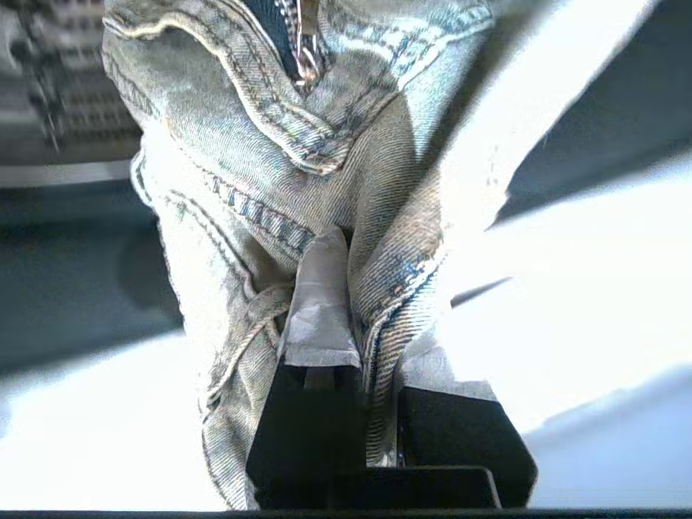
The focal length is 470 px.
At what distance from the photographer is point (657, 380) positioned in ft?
1.866

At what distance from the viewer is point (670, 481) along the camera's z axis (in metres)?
0.446

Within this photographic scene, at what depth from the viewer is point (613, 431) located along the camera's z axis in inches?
21.47

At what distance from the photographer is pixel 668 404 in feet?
1.786

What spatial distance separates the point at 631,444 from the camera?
51.3cm

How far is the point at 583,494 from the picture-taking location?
0.472m

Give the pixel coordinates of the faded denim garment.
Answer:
(262,179)

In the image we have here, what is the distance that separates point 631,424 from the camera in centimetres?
54.2
